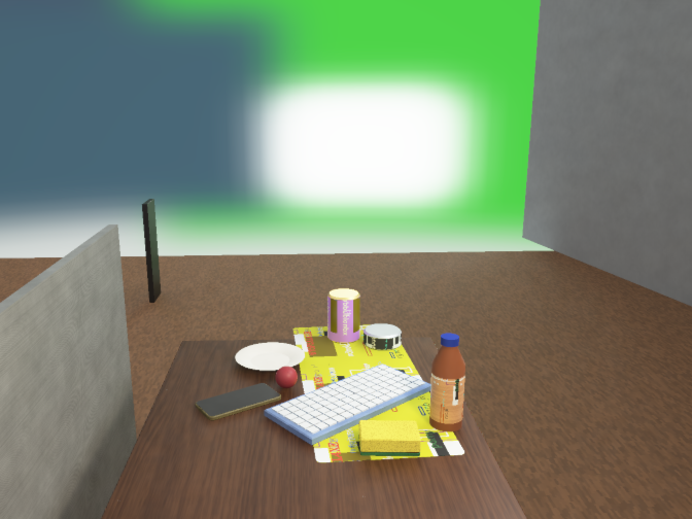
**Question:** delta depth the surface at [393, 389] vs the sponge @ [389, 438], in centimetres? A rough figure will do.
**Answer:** around 19 cm

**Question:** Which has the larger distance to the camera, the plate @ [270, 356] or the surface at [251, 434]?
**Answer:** the plate @ [270, 356]

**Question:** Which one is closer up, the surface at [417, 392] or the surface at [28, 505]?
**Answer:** the surface at [28, 505]

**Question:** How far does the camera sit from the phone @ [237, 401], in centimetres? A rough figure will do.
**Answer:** around 118 cm

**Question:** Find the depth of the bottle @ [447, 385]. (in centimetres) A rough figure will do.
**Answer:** around 108 cm

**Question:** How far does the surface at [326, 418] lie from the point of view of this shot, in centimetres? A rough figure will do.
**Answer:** around 110 cm

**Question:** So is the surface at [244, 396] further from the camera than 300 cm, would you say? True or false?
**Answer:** false

